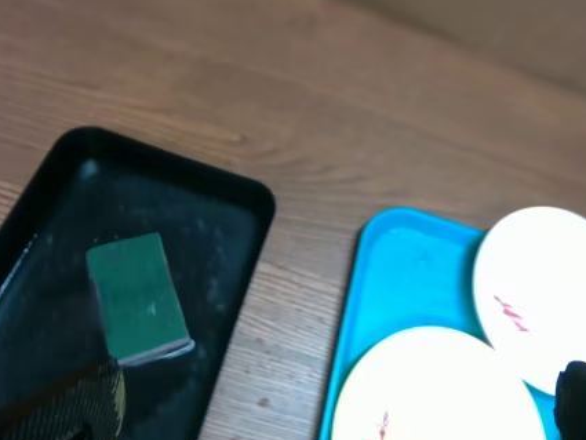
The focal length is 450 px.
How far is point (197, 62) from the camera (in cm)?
47.4
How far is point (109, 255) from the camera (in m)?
0.343
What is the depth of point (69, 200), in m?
0.380
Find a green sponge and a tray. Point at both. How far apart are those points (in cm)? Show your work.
Green sponge: at (141, 312), depth: about 33.2 cm
Tray: at (417, 247), depth: about 44.7 cm
Difference in the image plane: about 22.8 cm
Depth difference = 44.7 - 33.2 = 11.5 cm
Straight-line distance = sqrt(difference in the image plane^2 + depth difference^2) = sqrt(22.8^2 + 11.5^2) = 25.5 cm
